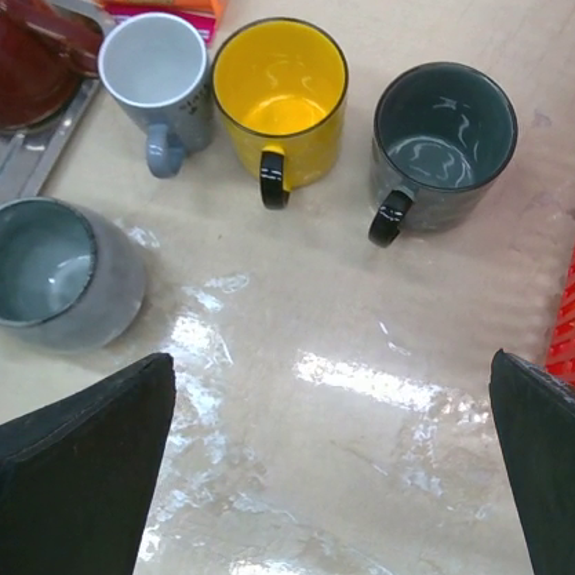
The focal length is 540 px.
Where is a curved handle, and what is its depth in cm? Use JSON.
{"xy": [385, 229], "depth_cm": 33.6}
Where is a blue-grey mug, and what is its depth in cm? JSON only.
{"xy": [155, 71], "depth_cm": 35.1}
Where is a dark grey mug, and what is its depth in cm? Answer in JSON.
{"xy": [446, 126], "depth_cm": 39.5}
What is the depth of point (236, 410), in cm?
38.1
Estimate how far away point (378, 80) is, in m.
0.442
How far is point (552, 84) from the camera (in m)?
0.443
